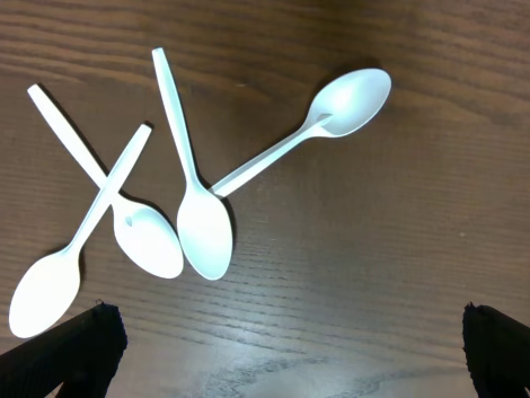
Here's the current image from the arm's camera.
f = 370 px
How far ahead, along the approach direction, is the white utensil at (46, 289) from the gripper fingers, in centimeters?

12.9 cm

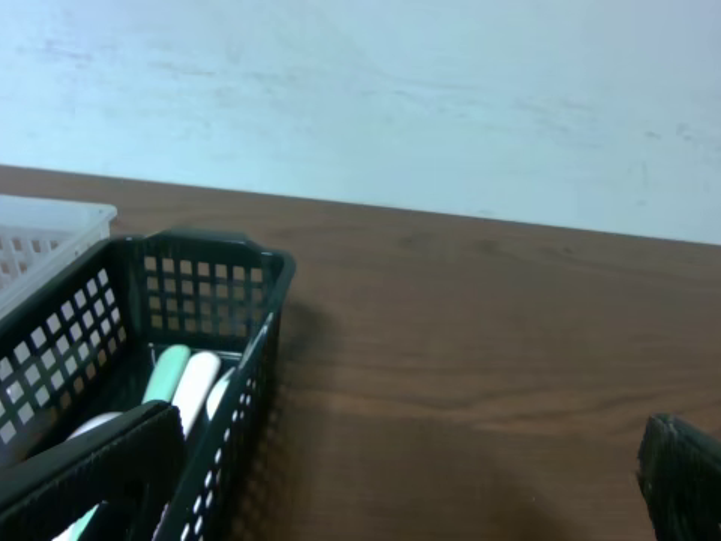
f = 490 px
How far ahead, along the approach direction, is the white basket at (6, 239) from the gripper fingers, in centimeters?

24.4 cm

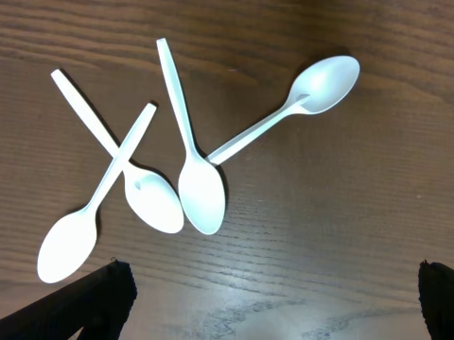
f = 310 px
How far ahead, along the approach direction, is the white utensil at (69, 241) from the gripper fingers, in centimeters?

13.1 cm

